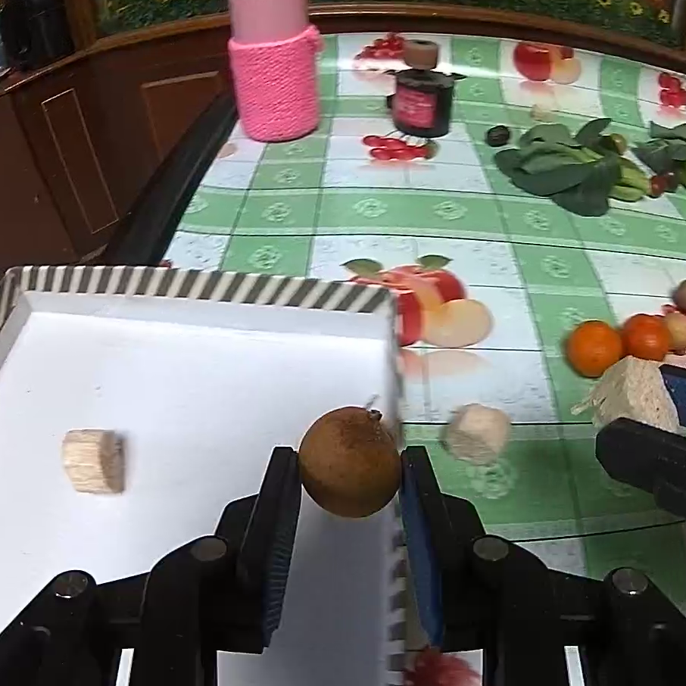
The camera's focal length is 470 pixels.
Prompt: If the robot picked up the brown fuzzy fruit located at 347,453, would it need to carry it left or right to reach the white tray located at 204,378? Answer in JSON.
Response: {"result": "left"}

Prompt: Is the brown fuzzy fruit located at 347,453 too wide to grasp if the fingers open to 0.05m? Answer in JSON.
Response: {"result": false}

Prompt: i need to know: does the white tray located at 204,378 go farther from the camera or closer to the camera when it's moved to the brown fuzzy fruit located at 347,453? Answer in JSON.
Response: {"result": "closer"}

